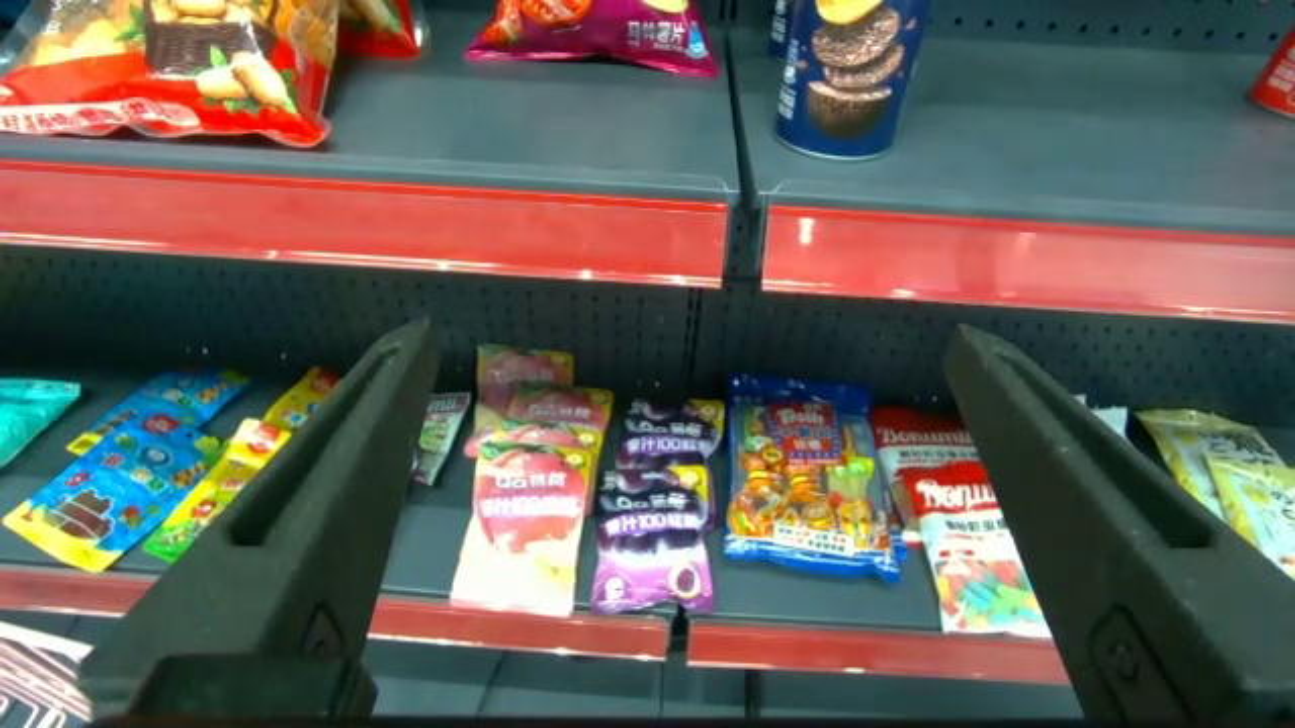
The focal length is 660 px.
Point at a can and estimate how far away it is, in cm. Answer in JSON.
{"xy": [852, 37], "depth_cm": 30.7}
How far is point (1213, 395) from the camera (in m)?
0.784
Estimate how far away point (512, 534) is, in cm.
61.8
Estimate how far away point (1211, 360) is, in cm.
74.9
